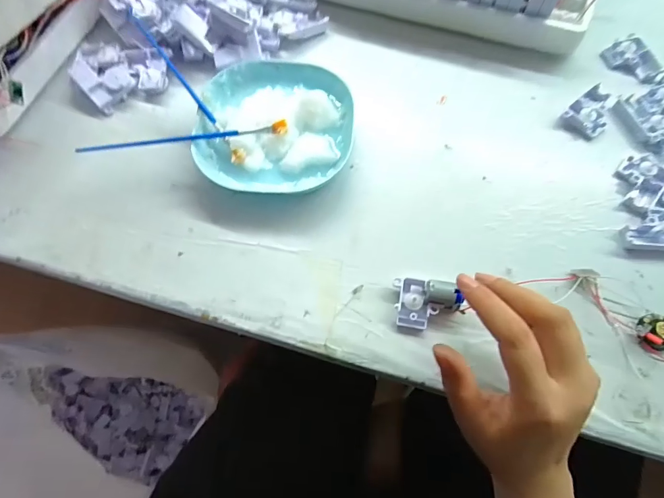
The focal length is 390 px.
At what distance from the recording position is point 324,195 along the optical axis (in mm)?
329

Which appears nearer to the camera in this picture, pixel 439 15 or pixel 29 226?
pixel 29 226

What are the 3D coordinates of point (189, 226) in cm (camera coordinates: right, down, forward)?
(-11.7, -1.8, 32.6)

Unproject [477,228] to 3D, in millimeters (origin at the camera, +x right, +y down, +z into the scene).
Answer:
(120, -17, 318)

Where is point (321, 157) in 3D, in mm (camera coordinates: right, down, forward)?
(-9, -79, 338)

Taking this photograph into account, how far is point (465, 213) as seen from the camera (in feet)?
1.06

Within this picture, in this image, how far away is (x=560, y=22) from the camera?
365 millimetres

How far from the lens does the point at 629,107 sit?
1.155 ft

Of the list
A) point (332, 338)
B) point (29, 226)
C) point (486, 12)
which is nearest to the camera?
point (332, 338)

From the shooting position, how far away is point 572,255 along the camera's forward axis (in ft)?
1.00

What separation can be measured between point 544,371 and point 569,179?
205 millimetres

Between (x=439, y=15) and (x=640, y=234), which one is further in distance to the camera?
(x=439, y=15)

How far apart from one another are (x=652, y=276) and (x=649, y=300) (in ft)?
0.07

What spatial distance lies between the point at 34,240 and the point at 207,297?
15.5cm

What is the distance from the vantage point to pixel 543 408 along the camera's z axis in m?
0.20

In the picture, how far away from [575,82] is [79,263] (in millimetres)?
465

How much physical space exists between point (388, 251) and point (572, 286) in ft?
0.46

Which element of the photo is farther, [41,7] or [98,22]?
[98,22]

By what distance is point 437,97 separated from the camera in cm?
37.0

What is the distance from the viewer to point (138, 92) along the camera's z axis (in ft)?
1.23

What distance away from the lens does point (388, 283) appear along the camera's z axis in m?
0.30

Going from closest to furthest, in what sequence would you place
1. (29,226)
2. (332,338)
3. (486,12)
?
1. (332,338)
2. (29,226)
3. (486,12)

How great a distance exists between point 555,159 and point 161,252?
34.6 centimetres
